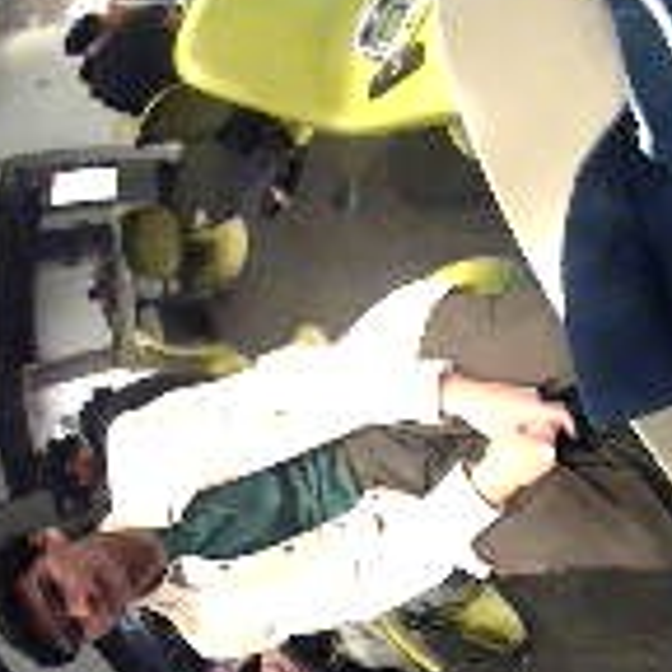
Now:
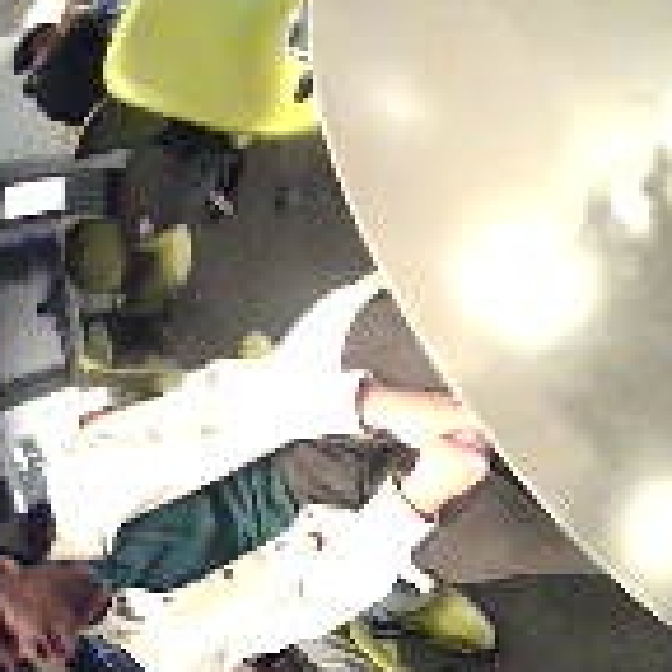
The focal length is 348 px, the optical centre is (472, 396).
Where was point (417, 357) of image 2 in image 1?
[496, 350]
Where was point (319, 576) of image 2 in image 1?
[378, 557]
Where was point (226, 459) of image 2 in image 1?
[297, 440]
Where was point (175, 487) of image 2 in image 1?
[246, 463]
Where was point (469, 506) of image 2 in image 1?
[535, 496]
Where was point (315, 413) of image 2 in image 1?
[391, 399]
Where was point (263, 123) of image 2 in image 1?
[339, 118]
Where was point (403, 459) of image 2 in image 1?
[472, 449]
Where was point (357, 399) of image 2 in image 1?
[437, 387]
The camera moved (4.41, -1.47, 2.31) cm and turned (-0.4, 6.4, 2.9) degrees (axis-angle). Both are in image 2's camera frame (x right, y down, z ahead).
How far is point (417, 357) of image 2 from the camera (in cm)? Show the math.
In image 1: (496, 350)
Lens distortion: small
With the camera's turn undone = (496, 350) rotated by (0.4, -6.4, -2.9) degrees = (455, 347)
Shift in x = 455 - 417 = 38 px
Pixels from centre = 455 - 472 = -17 px
Depth = (focal length × move right - pixels from centre × move ahead) / shift = (348 × 4.41 - (-17) × 2.31) / 38 = (1534.68 - (-39.27)) / 38 = 1573.95 / 38 = 41.4 cm
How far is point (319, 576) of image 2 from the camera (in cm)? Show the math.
In image 1: (378, 557)
Lens distortion: too large to triangulate
Depth by eye ≈ 44.8 cm
